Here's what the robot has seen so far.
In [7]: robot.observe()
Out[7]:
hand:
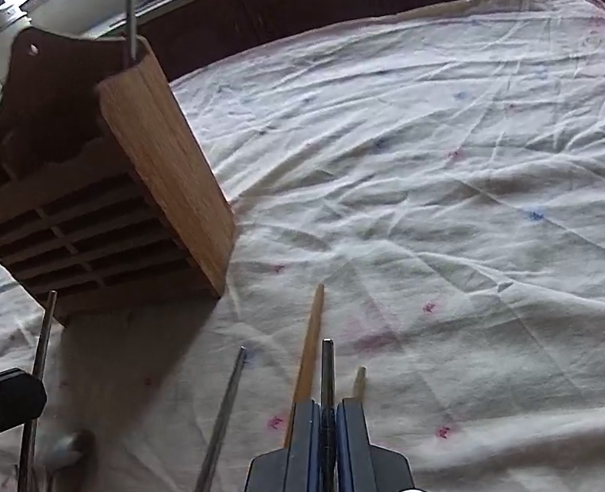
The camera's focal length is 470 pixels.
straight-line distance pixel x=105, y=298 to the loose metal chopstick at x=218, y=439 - 0.135 meters
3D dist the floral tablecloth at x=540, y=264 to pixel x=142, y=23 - 1.324 meters
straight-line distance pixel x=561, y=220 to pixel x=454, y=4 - 0.351 meters
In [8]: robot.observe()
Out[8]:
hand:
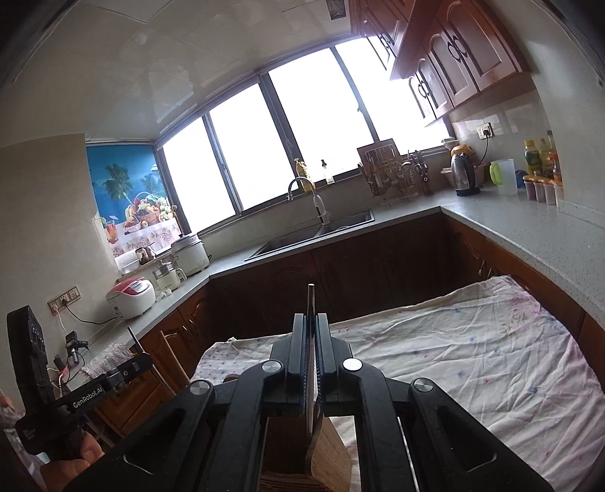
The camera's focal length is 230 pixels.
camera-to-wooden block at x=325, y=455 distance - 0.149 meters
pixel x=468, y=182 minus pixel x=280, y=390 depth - 0.874 meters
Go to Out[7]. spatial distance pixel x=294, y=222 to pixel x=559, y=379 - 0.185 meters
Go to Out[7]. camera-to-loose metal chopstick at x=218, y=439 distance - 0.205 meters
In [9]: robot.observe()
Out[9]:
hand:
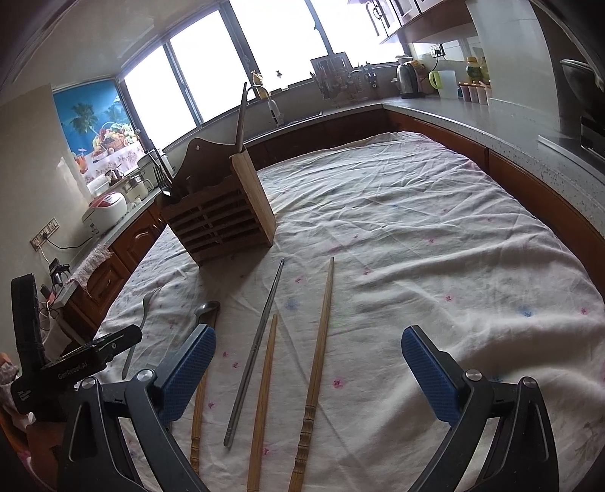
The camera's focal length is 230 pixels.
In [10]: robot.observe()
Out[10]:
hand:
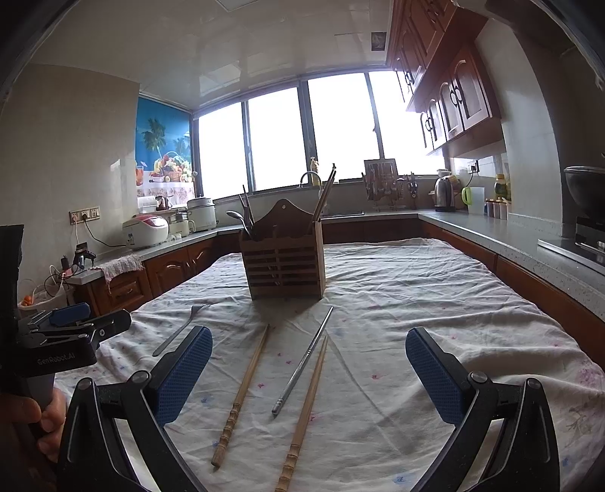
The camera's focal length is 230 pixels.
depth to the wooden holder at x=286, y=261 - 0.418 meters
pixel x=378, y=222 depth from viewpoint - 1.394 meters
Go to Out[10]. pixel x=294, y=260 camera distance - 0.415 meters
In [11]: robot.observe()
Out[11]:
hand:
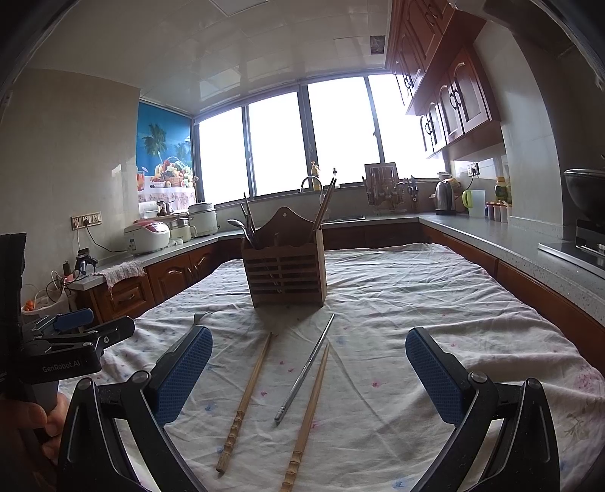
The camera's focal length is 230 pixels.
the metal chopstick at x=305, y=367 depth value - 0.253 meters
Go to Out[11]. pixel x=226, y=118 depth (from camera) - 2.197 meters
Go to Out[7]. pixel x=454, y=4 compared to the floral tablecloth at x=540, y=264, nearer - the floral tablecloth at x=540, y=264
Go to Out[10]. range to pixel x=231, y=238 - 1.649 meters
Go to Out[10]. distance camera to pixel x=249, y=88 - 1.999 meters
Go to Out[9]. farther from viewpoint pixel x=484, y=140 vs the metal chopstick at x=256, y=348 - pixel x=484, y=140
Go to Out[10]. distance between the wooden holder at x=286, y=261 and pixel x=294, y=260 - 0.016 meters
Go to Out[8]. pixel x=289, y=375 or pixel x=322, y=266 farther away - pixel x=322, y=266
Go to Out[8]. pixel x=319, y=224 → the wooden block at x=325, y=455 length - 1.608 meters
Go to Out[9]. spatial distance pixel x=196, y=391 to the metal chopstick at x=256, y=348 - 0.077 meters
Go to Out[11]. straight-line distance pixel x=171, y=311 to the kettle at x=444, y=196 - 1.557 meters
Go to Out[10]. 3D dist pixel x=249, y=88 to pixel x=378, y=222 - 2.053 meters
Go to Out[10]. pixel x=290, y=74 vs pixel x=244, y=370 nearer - pixel x=244, y=370
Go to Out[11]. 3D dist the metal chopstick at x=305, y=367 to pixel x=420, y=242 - 1.316 meters
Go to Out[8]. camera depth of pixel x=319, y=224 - 1.697 meters
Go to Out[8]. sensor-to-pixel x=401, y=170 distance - 1.311 meters
